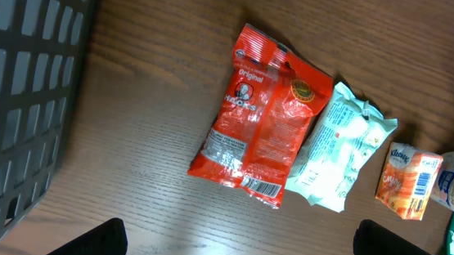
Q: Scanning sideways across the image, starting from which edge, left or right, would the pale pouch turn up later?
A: left
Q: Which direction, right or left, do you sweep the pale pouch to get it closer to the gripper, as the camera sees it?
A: left
